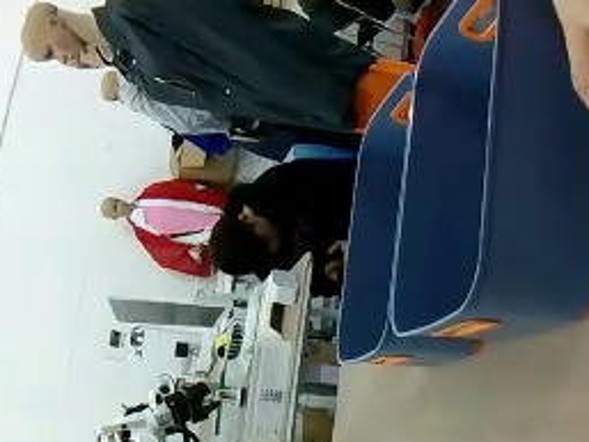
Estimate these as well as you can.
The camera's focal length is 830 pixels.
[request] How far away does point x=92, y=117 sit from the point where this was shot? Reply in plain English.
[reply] It's 5.20 metres away.
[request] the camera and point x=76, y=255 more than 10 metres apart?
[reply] nope
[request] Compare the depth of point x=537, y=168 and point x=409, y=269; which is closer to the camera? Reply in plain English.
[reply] Closer: point x=537, y=168
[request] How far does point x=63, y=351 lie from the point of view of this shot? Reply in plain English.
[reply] About 4.76 metres from the camera.
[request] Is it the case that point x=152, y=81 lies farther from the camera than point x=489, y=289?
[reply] yep
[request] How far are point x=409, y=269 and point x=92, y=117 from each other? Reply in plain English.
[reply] About 4.74 metres apart.
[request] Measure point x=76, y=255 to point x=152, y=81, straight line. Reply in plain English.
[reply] Close to 2.93 metres.
